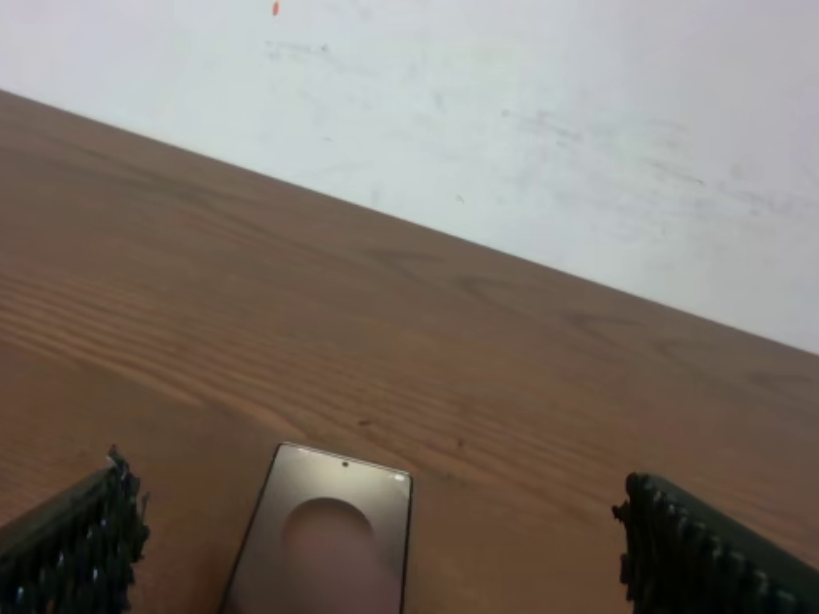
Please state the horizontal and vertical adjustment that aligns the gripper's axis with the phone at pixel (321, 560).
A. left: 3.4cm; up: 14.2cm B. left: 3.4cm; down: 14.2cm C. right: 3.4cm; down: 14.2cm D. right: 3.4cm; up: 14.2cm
B.
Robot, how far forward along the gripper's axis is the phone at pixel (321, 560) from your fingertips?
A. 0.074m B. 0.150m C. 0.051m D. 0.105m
D.
